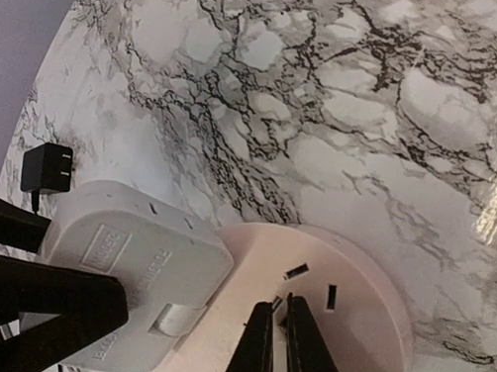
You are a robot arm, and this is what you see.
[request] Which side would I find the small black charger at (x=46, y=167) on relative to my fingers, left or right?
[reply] Going by the photo, left.
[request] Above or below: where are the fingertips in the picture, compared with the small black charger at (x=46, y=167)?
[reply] The fingertips appear below the small black charger at (x=46, y=167) in the picture.
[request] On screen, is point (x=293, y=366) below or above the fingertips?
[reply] In the shot, point (x=293, y=366) is below the fingertips.
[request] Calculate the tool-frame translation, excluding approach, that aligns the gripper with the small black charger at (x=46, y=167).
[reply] You'd move 16.8 cm left and 2.2 cm down.
